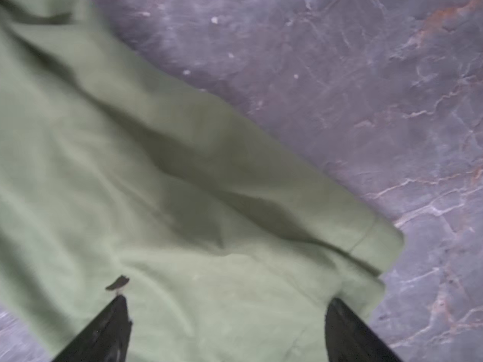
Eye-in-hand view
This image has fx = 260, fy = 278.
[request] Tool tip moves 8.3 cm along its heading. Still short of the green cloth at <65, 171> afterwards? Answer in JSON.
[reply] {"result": false}
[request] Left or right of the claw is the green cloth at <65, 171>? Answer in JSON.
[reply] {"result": "left"}
